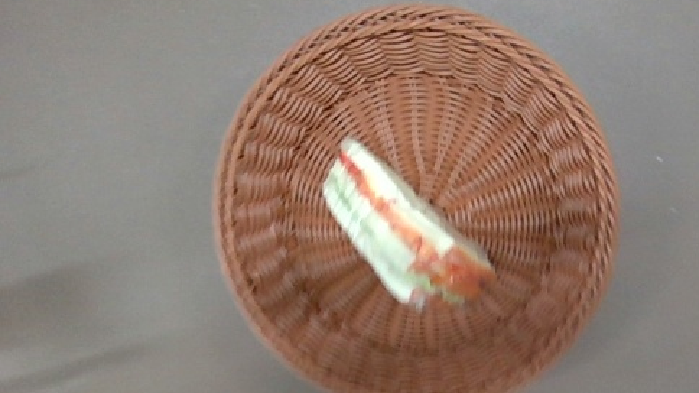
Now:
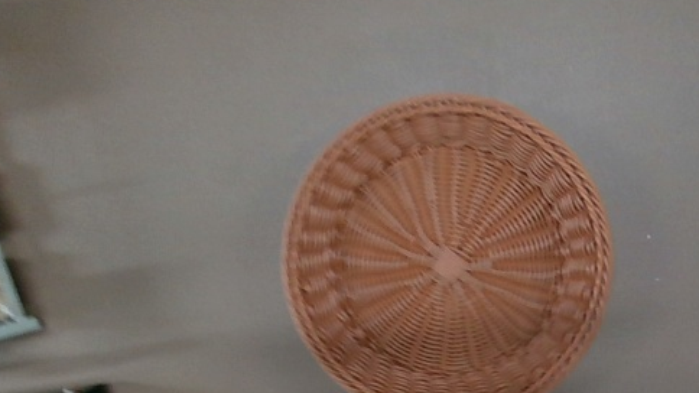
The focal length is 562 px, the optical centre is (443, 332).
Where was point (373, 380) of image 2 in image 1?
[348, 369]
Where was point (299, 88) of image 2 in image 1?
[206, 24]
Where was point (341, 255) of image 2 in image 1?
[291, 227]
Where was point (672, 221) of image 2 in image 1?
[686, 137]
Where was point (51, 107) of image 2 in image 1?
out of view
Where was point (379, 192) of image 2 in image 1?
[324, 145]
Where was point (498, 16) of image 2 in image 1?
out of view
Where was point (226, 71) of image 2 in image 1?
[110, 12]
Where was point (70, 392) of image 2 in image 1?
out of view
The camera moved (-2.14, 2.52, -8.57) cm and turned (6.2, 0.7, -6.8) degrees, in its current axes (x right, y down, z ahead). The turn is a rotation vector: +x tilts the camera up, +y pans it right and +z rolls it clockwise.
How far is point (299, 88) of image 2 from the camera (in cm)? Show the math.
In image 1: (206, 24)
Lens distortion: small
With the camera's turn undone = (206, 24) rotated by (-6.2, -0.7, 6.8) degrees = (244, 73)
Shift in x = 244 - 299 = -55 px
Pixels from centre = 244 - 443 = -199 px
Depth = (focal length · move right - pixels from centre · move ahead) / shift = (562 · (-2.14) - (-199) · (-8.57)) / (-55) = (-1202.68 - 1705.43) / (-55) = -2908.11 / (-55) = 52.9 cm
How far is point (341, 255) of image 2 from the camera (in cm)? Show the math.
In image 1: (291, 227)
Lens distortion: small
With the camera's turn undone = (291, 227) rotated by (-6.2, -0.7, 6.8) degrees = (296, 271)
Shift in x = 296 - 341 = -45 px
Pixels from centre = 296 - 443 = -147 px
Depth = (focal length · move right - pixels from centre · move ahead) / shift = (562 · (-2.14) - (-147) · (-8.57)) / (-45) = (-1202.68 - 1259.79) / (-45) = -2462.47 / (-45) = 54.7 cm
